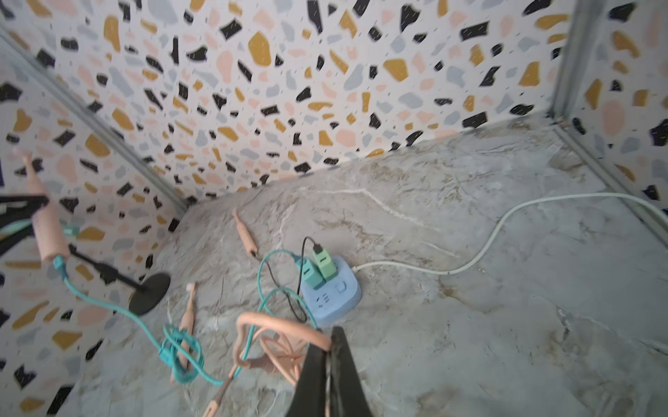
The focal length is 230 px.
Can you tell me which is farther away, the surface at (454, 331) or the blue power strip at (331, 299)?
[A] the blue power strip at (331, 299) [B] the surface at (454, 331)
A
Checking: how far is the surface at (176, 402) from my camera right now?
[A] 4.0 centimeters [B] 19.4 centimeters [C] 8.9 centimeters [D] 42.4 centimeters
D
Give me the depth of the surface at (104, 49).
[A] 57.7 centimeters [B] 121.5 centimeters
A
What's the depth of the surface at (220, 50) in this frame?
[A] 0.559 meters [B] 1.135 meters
A
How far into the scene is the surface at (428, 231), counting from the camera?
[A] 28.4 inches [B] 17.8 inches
B
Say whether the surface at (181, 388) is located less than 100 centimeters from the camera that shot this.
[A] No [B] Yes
B
